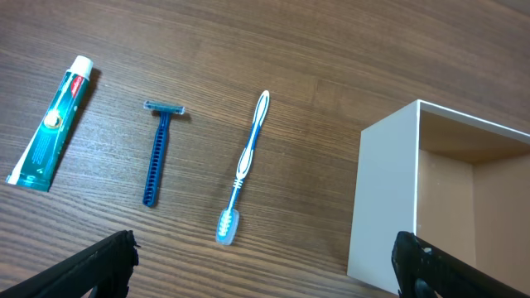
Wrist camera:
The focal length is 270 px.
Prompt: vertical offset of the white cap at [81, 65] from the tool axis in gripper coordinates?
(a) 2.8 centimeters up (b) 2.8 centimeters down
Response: (a)

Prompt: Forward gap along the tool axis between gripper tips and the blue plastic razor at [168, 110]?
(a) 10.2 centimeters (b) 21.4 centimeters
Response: (b)

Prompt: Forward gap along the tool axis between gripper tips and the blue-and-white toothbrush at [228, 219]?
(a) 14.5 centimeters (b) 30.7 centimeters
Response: (a)

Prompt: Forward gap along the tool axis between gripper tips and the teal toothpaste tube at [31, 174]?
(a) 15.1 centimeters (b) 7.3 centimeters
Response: (a)

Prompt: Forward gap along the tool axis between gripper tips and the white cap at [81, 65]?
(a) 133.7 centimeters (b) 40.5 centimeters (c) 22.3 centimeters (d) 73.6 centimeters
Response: (c)

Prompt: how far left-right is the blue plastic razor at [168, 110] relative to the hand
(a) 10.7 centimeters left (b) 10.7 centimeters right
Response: (a)

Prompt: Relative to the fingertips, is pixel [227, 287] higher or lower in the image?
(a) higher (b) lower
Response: (b)

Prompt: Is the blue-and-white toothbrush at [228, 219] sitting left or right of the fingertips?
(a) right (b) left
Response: (b)

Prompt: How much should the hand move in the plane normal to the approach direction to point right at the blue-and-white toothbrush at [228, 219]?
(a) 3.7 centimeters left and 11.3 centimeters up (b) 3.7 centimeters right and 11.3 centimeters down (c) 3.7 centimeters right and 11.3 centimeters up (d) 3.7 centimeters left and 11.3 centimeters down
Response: (d)

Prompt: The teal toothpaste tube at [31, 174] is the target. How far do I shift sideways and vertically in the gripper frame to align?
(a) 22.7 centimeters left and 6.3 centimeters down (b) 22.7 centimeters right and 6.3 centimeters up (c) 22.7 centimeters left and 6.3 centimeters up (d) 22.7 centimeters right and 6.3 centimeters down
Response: (a)

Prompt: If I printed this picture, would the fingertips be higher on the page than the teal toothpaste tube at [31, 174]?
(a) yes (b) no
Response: (b)

